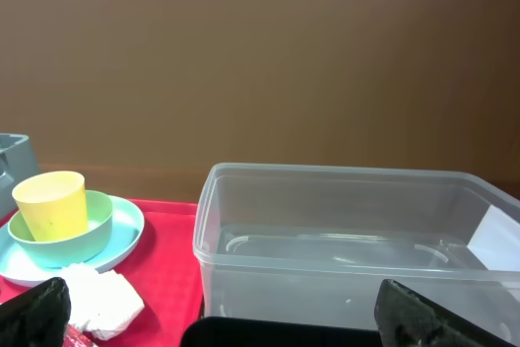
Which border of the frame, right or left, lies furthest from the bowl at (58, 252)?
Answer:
Right
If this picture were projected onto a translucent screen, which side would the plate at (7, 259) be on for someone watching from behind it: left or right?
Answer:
Right
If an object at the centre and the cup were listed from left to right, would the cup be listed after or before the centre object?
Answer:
Before
